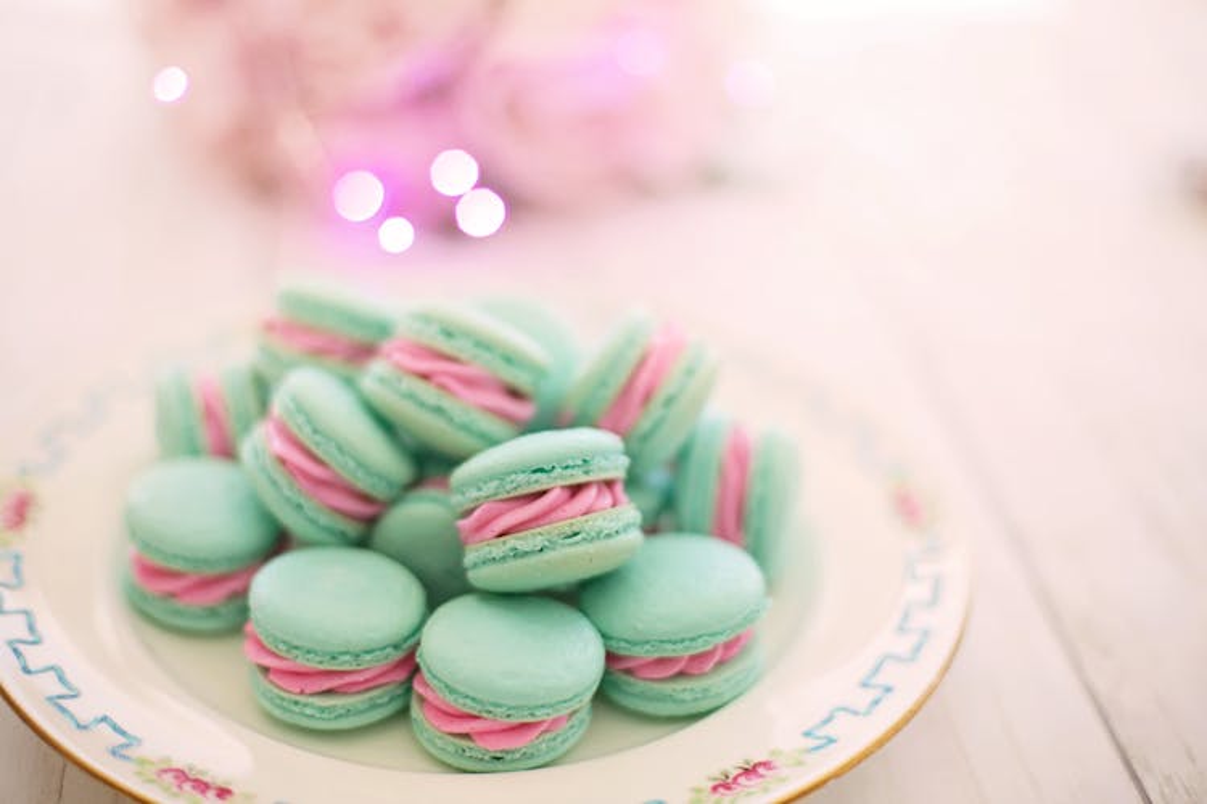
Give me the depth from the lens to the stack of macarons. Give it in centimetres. about 44.7 centimeters
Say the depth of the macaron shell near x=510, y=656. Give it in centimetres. about 43.3 centimeters
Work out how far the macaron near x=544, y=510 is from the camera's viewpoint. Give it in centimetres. about 44.0 centimeters
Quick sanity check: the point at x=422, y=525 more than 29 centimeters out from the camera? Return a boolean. true
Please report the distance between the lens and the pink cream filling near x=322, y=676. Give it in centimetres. about 44.0 centimeters
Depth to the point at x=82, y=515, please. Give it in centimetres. about 48.8 centimeters
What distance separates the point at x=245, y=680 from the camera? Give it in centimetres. about 45.9 centimeters
